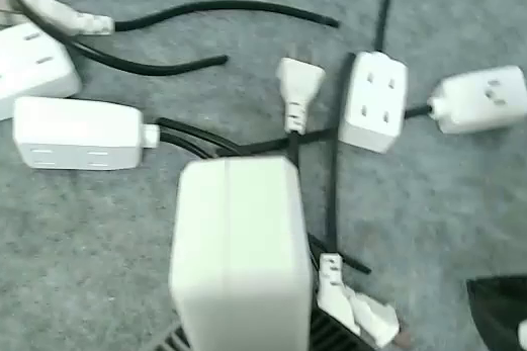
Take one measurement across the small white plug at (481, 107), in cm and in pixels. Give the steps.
Real size ~ 3.3 cm
Edges: (475, 72), (485, 130)
Size in the image = sqrt((485 - 475)**2 + (130 - 72)**2) = 59 px
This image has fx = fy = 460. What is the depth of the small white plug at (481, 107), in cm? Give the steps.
Depth = focal length * real size / size in the image = 460 * 3.3 / 59 = 25.7 cm
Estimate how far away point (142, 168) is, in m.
0.22
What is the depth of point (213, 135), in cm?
23.2
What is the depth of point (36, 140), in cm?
18.9
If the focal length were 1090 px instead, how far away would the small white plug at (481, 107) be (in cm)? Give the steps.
Depth = focal length * real size / size in the image = 1090 * 3.3 / 59 = 61.0 cm
